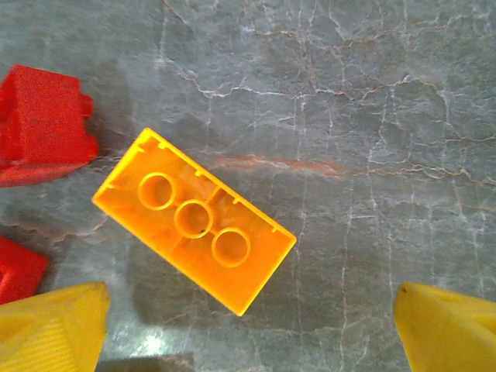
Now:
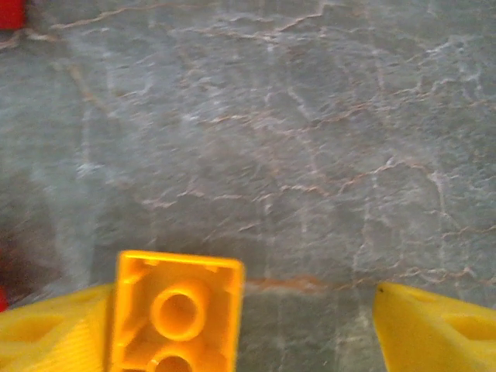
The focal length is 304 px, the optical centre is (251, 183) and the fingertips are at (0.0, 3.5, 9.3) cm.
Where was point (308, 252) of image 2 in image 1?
[333, 143]
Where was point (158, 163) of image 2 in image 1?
[219, 62]
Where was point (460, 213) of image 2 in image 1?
[462, 124]
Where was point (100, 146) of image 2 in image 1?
[174, 46]
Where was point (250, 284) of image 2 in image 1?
[283, 164]
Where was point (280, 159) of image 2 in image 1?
[316, 68]
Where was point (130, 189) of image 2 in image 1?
[195, 81]
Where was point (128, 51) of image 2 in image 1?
out of view
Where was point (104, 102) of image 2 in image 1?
[181, 12]
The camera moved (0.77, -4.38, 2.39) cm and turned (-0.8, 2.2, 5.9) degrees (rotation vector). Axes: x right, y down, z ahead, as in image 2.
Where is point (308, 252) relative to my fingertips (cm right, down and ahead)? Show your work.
In image 1: (333, 143)
Lens distortion: small
With the camera's turn undone = (333, 143) rotated by (0.8, -2.2, -5.9) degrees = (316, 132)
Parallax in y = 132 - 252 = -120 px
Pixels from centre = 132 - 183 = -51 px
Depth = (focal length * move down - pixels from centre * move ahead) / parallax = (304 * (-4.38) - (-51) * 2.39) / (-120) = (-1331.52 - (-121.89)) / (-120) = -1209.63 / (-120) = 10.1 cm
Right of the camera = (x - centre x) * depth / focal length = (308 - 251) * 10.1 / 304 = 1.9 cm
Down from the camera = (y - centre y) * depth / focal length = (252 - 183) * 10.1 / 304 = 2.3 cm
Offset = (right, down, depth) - fingertips = (1.9, 2.3, 10.1) - (0.0, 3.5, 9.3) = (1.9, -1.2, 0.8) cm
Is that point where the fingertips would close? maybe
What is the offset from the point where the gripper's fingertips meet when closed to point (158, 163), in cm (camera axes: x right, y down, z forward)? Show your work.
In image 1: (219, 62)
Lens distortion: small
With the camera's turn undone = (219, 62) rotated by (0.8, -2.2, -5.9) degrees = (194, 61)
Parallax in y = 61 - 163 = -102 px
Pixels from centre = 61 - 183 = -122 px
Depth = (focal length * move down - pixels from centre * move ahead) / parallax = (304 * (-4.38) - (-122) * 2.39) / (-102) = (-1331.52 - (-291.58)) / (-102) = -1039.94 / (-102) = 10.2 cm
Right of the camera = (x - centre x) * depth / focal length = (158 - 251) * 10.2 / 304 = -3.1 cm
Down from the camera = (y - centre y) * depth / focal length = (163 - 183) * 10.2 / 304 = -0.7 cm
Offset = (right, down, depth) - fingertips = (-3.1, -0.7, 10.2) - (0.0, 3.5, 9.3) = (-3.1, -4.2, 0.9) cm
Is that point where the fingertips would close? no
